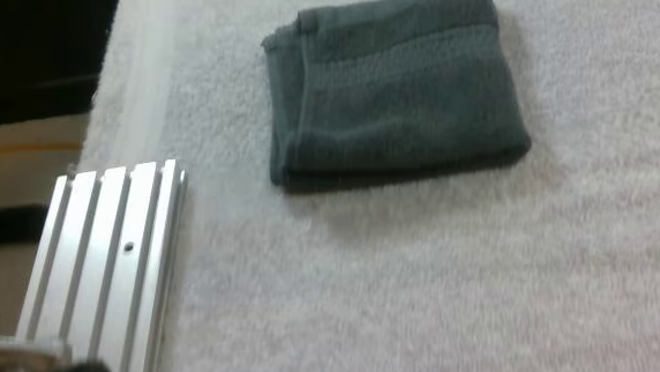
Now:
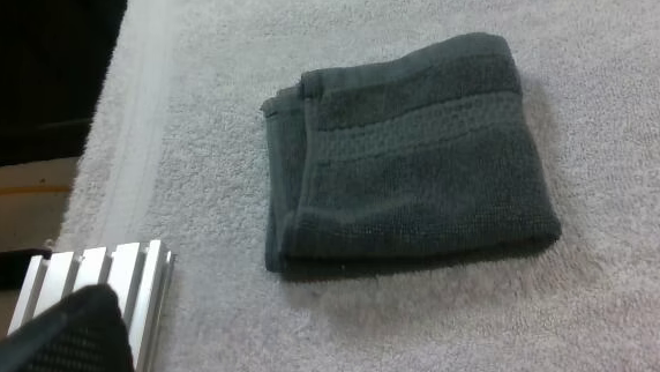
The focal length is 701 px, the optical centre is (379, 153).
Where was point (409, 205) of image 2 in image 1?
[397, 126]
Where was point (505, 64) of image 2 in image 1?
[484, 0]
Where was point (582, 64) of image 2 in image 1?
[553, 0]
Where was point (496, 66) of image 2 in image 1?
[476, 2]
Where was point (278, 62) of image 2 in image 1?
[275, 4]
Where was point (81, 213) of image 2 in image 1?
[99, 141]
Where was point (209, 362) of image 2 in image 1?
[222, 263]
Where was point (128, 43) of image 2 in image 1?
out of view
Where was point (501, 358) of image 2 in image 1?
[478, 252]
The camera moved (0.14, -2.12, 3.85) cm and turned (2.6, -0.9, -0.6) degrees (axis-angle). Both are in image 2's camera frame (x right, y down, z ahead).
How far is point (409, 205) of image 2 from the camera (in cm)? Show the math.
Same point in image 1: (397, 126)
Lens distortion: small
With the camera's turn undone = (397, 126) rotated by (-2.6, 0.9, 0.6) degrees = (408, 158)
Parallax in y = 158 - 205 = -47 px
Pixels from centre = 158 - 153 = 5 px
Depth = (focal length * move down - pixels from centre * move ahead) / parallax = (701 * (-2.12) - 5 * 3.85) / (-47) = (-1486.12 - 19.25) / (-47) = -1505.37 / (-47) = 32.0 cm
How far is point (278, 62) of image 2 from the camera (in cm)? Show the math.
Same point in image 1: (275, 4)
Lens distortion: small
With the camera's turn undone = (275, 4) rotated by (-2.6, 0.9, 0.6) degrees = (288, 36)
Parallax in y = 36 - 62 = -26 px
Pixels from centre = 36 - 153 = -117 px
Depth = (focal length * move down - pixels from centre * move ahead) / parallax = (701 * (-2.12) - (-117) * 3.85) / (-26) = (-1486.12 - (-450.45)) / (-26) = -1035.67 / (-26) = 39.8 cm
